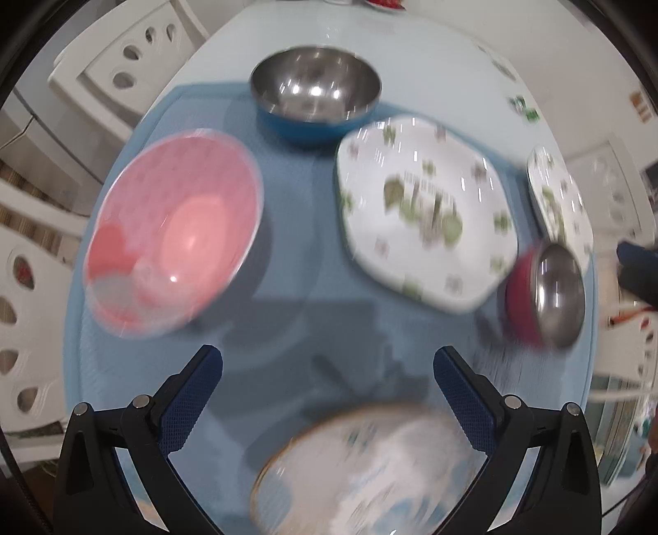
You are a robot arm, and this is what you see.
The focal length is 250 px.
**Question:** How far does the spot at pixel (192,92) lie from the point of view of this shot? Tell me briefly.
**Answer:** 25.7 centimetres or so.

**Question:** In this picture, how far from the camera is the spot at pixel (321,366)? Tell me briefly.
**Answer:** 21.5 centimetres or so.

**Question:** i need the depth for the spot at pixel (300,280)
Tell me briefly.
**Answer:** Depth: 22.8 centimetres.

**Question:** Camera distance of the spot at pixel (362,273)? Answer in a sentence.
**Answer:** Its depth is about 23.6 centimetres.

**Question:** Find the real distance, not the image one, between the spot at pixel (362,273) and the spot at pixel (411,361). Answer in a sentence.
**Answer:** It comes to 9.9 centimetres.

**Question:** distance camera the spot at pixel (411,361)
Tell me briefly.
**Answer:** Somewhere near 22.3 centimetres.

